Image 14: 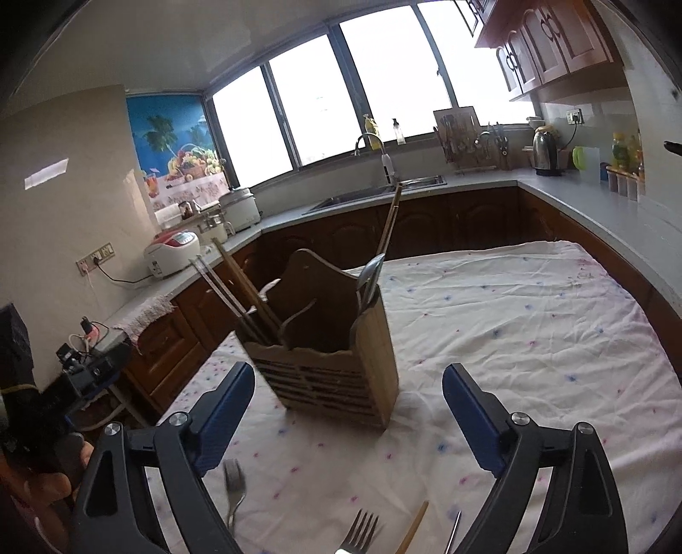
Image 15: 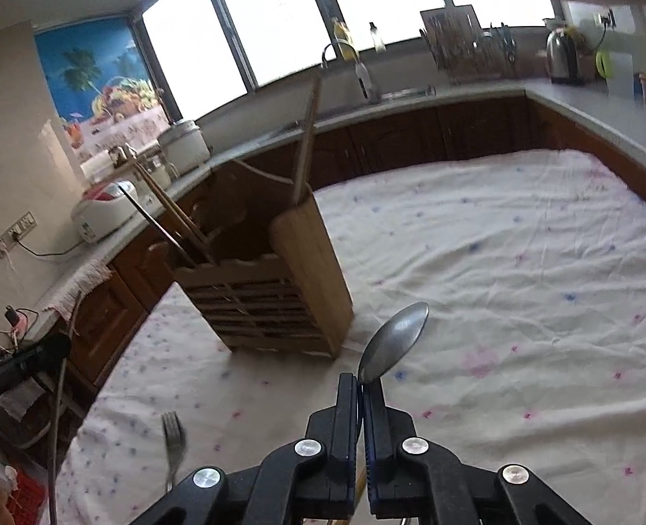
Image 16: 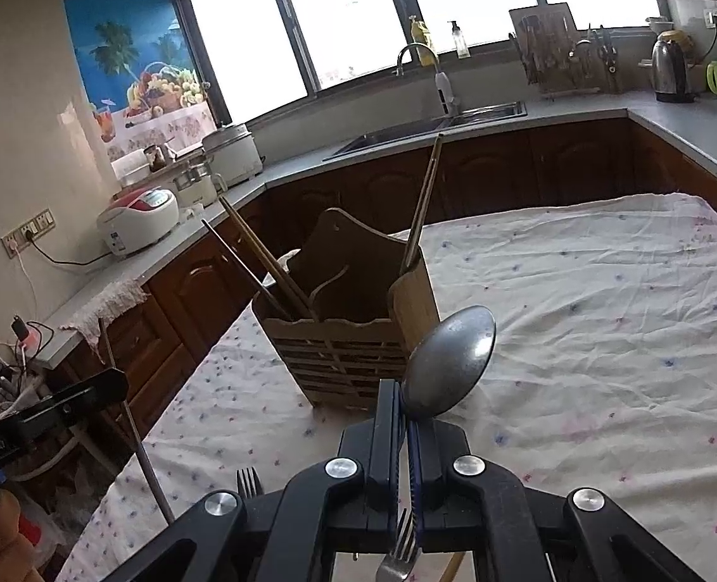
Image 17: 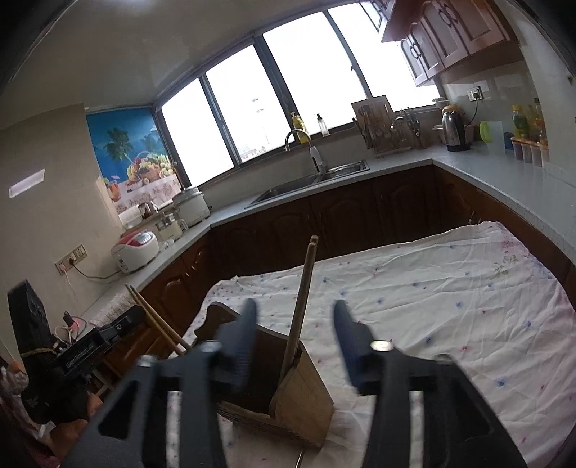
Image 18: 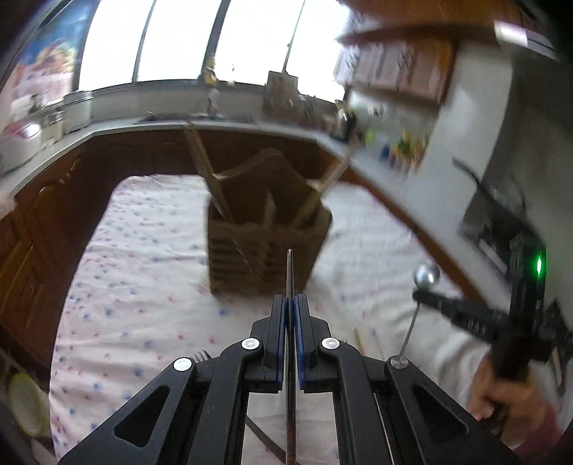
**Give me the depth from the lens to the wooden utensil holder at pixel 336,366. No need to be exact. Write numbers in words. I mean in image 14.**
twenty-two centimetres

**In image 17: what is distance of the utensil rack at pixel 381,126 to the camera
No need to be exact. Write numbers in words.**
one hundred nineteen centimetres

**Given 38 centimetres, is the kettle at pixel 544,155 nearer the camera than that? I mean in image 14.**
no

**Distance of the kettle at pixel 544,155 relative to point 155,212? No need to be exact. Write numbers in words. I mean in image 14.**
two hundred twenty-four centimetres

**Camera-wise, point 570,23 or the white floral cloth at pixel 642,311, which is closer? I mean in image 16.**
the white floral cloth at pixel 642,311

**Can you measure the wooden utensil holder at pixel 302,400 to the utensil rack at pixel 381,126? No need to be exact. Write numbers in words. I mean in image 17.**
one hundred forty-nine centimetres

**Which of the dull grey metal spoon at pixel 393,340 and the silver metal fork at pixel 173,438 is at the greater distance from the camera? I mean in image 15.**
the silver metal fork

